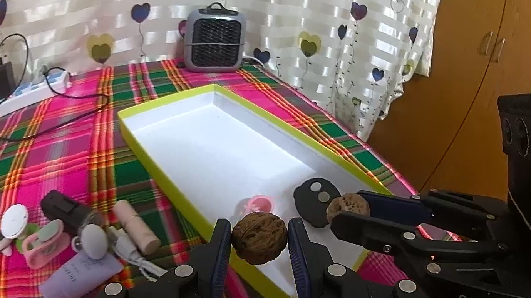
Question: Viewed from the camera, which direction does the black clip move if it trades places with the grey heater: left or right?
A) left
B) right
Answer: B)

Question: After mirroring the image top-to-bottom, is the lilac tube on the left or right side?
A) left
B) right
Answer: A)

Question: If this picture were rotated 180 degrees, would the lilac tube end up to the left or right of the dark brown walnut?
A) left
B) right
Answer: B)

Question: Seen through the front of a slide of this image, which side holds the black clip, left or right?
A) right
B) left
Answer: B)

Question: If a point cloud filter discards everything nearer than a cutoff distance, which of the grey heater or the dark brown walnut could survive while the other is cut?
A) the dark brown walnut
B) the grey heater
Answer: B)

